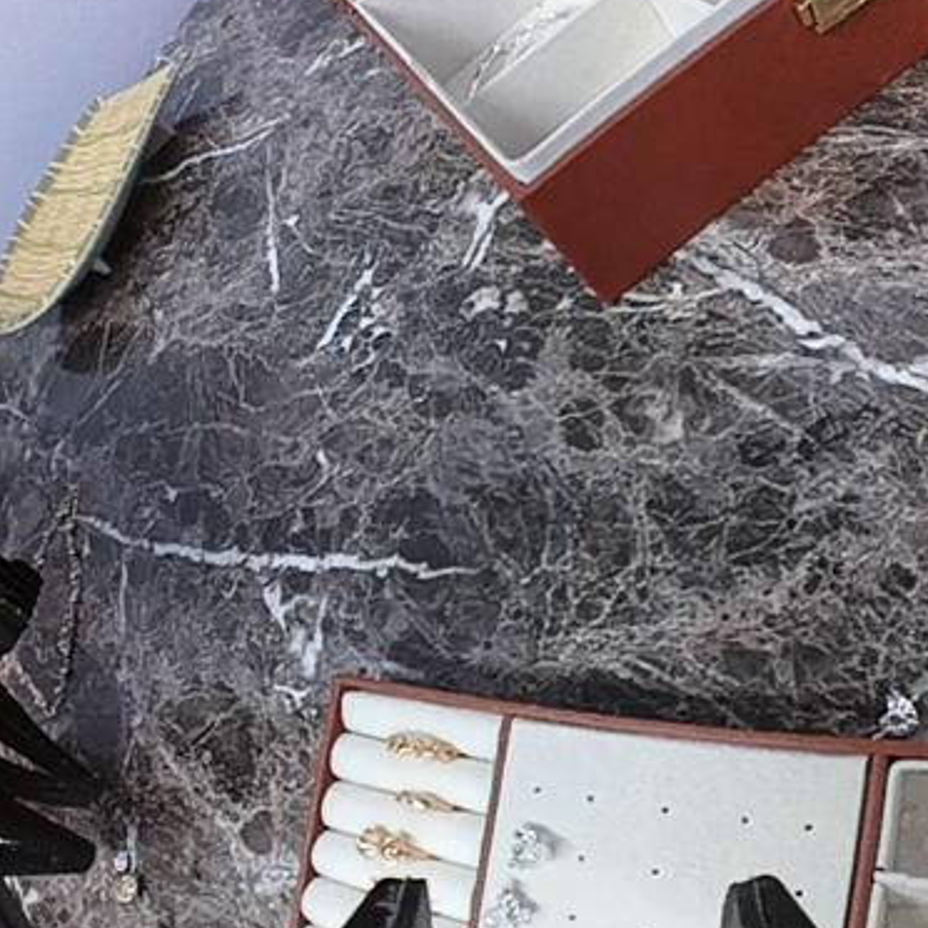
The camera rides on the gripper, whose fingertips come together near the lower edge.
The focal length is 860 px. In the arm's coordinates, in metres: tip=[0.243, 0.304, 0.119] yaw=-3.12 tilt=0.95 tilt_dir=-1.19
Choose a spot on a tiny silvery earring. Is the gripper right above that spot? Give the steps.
Tiny silvery earring: pixel (510, 906)
Going straight down, the gripper lands at: (786, 874)
Error right in the image ~ -0.062 m
Error up in the image ~ -0.006 m
Image right, in the arm's axes = (cos(yaw), sin(yaw)) = (cos(-3.12), sin(-3.12)) = (-1.000, -0.022)
Image up, in the arm's axes = (-sin(yaw), cos(yaw)) = (0.022, -1.000)
Move = error right * image right + error up * image up = -0.062 * (-1.000, -0.022) + (-0.006) * (0.022, -1.000) = (0.062, 0.007) m
New position = tip + move = (0.243, 0.304) + (0.062, 0.007) = (0.305, 0.311) m
Length of the move = sqrt(0.062**2 + 0.007**2) = 0.062 m
Lined up (within 0.02 m)? 0.062 >= 0.02, so no
